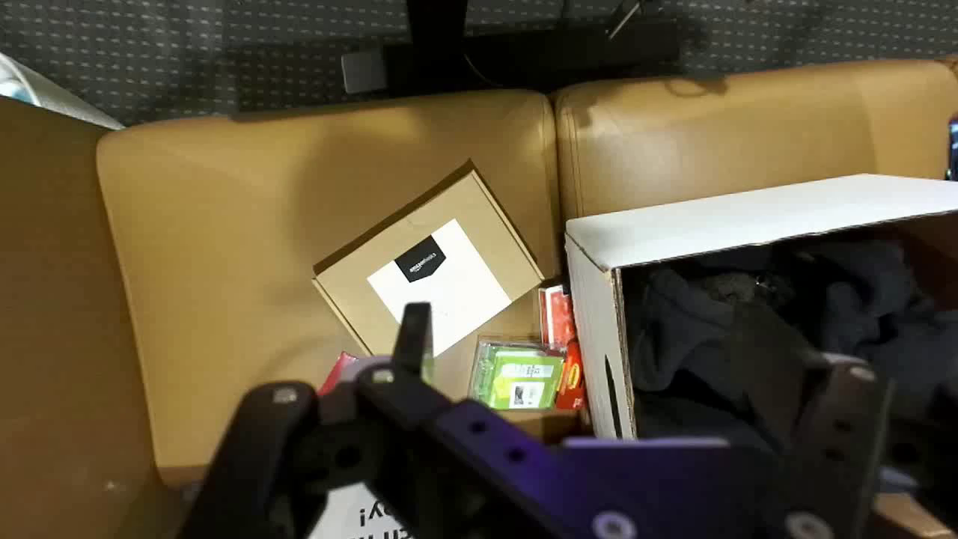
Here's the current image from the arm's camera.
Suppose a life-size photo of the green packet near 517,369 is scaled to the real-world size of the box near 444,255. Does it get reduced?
no

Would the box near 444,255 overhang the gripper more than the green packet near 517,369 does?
yes

